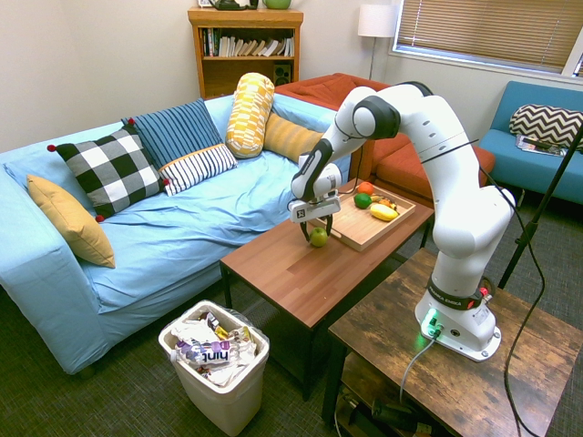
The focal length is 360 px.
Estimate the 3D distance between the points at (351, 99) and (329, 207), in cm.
49.2
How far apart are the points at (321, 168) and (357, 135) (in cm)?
15.0
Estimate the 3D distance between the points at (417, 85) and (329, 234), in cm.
68.3
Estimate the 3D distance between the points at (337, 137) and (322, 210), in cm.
39.7
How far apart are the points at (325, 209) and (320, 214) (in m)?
0.03
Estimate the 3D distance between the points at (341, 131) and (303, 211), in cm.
41.0
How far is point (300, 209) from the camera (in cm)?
132.9
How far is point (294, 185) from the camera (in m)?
1.17
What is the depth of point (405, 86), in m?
0.86
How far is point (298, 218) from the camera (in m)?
1.34
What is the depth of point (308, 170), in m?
1.11
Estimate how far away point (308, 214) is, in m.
1.34
